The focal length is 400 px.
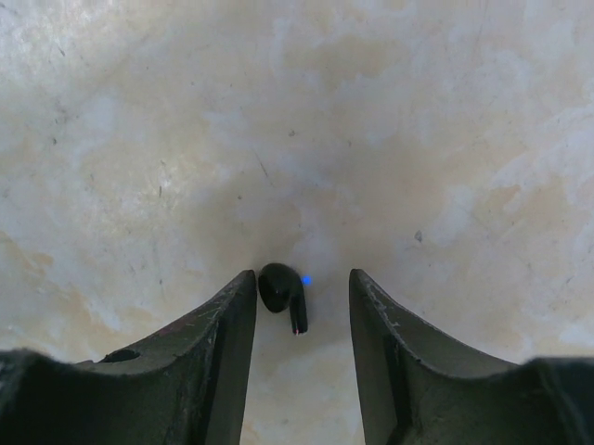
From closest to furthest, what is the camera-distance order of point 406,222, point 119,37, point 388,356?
point 388,356, point 119,37, point 406,222

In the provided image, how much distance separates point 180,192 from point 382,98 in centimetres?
8.1

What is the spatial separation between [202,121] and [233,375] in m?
0.086

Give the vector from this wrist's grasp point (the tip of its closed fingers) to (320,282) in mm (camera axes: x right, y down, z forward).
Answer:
(7, 2, 8)

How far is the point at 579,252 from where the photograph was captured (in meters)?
0.168

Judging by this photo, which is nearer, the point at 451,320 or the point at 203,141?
the point at 203,141

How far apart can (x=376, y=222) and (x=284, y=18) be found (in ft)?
0.265

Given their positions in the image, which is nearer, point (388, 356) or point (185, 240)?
point (388, 356)

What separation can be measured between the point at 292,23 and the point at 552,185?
0.122 meters

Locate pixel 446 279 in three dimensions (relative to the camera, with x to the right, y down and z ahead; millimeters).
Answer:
(62, 24, 163)

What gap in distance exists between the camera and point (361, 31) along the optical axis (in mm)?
142

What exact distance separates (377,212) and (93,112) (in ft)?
0.350

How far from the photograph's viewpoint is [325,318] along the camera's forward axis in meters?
0.160

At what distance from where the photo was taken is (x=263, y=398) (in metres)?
0.163

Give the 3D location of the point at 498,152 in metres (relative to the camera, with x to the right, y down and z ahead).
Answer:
(0.080, -0.028, 0.156)

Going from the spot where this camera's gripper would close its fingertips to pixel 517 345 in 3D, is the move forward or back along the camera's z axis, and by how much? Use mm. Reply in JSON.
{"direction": "forward", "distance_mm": 23}

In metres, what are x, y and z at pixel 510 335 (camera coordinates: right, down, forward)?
(0.094, 0.049, 0.171)

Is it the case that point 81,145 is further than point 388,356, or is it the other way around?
point 81,145

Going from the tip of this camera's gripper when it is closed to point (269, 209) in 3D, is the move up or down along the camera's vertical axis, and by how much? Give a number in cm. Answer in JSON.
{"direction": "up", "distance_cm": 2.6}

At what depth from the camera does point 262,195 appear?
148 mm

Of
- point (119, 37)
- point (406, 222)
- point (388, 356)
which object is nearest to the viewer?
point (388, 356)

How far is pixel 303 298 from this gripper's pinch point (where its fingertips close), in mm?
11

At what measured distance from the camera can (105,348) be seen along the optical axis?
0.152 metres

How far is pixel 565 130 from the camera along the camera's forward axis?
157 mm

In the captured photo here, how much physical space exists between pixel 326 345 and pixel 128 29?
135mm

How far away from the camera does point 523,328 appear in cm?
17.1

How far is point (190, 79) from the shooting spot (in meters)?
0.139
